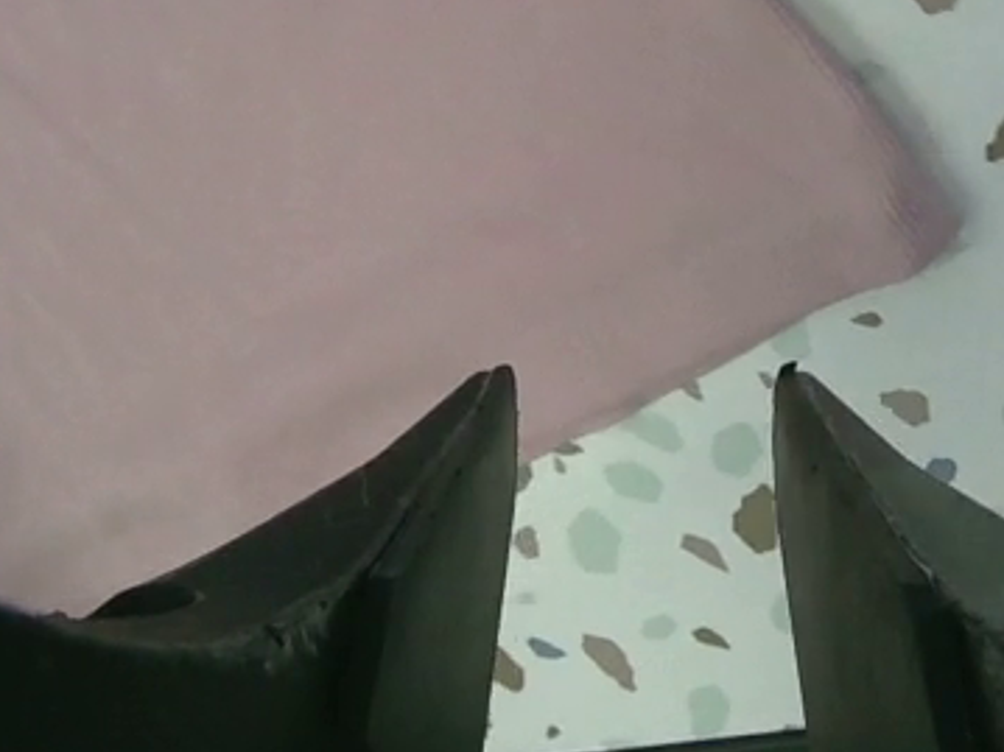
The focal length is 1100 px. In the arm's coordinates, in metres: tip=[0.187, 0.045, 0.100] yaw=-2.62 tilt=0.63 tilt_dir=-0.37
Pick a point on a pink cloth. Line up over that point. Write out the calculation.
Pink cloth: at (247, 54)
Where the gripper would land: (835, 185)
Gap right in the picture ≈ -0.154 m
Gap up in the picture ≈ 0.015 m
Picture right, in the arm's axes = (cos(yaw), sin(yaw)) = (cos(-2.62), sin(-2.62)) = (-0.867, -0.498)
Picture up, in the arm's axes = (-sin(yaw), cos(yaw)) = (0.498, -0.867)
Move = gap right · picture right + gap up · picture up = -0.154 · (-0.867, -0.498) + 0.015 · (0.498, -0.867) = (0.141, 0.064) m
New position = tip + move = (0.187, 0.045) + (0.141, 0.064) = (0.328, 0.109) m
Length of the move = √(0.141² + 0.064²) = 0.155 m
Already lined up (within 0.02 m)? 0.155 ≥ 0.02, so no
